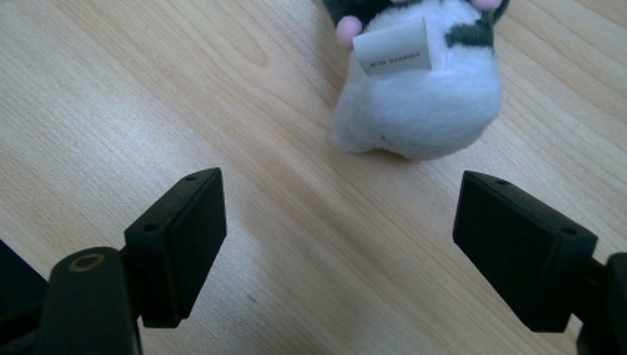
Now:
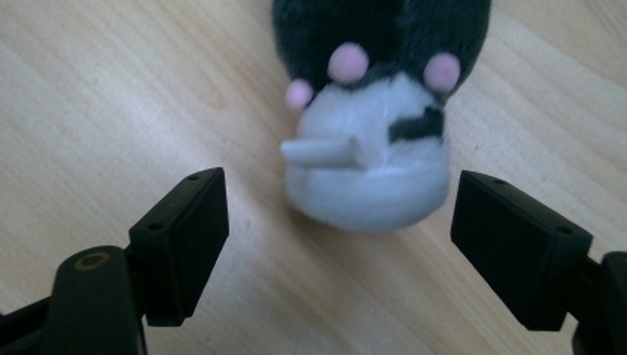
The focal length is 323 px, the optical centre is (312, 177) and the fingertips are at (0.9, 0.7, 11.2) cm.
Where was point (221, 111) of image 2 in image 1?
[264, 67]
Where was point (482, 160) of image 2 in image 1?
[516, 106]
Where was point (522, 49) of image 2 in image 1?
[544, 3]
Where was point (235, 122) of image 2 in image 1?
[278, 76]
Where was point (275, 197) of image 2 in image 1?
[319, 149]
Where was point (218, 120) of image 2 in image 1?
[261, 75]
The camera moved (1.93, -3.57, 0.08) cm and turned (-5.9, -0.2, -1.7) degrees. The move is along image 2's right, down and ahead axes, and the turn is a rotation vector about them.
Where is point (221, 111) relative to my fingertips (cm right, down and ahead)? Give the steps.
Same point in image 1: (264, 67)
Lens distortion: small
Without the rotation = (264, 67) rotated by (5.9, 0.2, 1.7) degrees = (267, 27)
Parallax in y = 27 − 111 = -84 px
Pixels from centre = 27 − 177 = -150 px
Depth = (focal length × move down − pixels from centre × move ahead) ÷ parallax = (323 × (-3.57) − (-150) × 0.08) ÷ (-84) = (-1153.11 − (-12)) ÷ (-84) = -1141.11 ÷ (-84) = 13.6 cm
Right of the camera = (x − centre x) × depth ÷ focal length = (221 − 312) × 13.6 ÷ 323 = -3.8 cm
Down from the camera = (y − centre y) × depth ÷ focal length = (111 − 177) × 13.6 ÷ 323 = -2.8 cm
From the fingertips = (right, down, depth) − fingertips = (-3.8, -2.8, 13.6) − (0.9, 0.7, 11.2) = (-4.7, -3.5, 2.4) cm
Between the fingers? no
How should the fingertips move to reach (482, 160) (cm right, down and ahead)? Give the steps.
Same point in image 1: (516, 106)
Lens distortion: small
Without the rotation = (516, 106) rotated by (5.9, 0.2, 1.7) degrees = (526, 76)
Parallax in y = 76 − 160 = -84 px
Pixels from centre = 76 − 177 = -101 px
Depth = (focal length × move down − pixels from centre × move ahead) ÷ parallax = (323 × (-3.57) − (-101) × 0.08) ÷ (-84) = (-1153.11 − (-8.08)) ÷ (-84) = -1145.03 ÷ (-84) = 13.6 cm
Right of the camera = (x − centre x) × depth ÷ focal length = (482 − 312) × 13.6 ÷ 323 = 7.2 cm
Down from the camera = (y − centre y) × depth ÷ focal length = (160 − 177) × 13.6 ÷ 323 = -0.7 cm
From the fingertips = (right, down, depth) − fingertips = (7.2, -0.7, 13.6) − (0.9, 0.7, 11.2) = (6.3, -1.4, 2.4) cm
Between the fingers? no
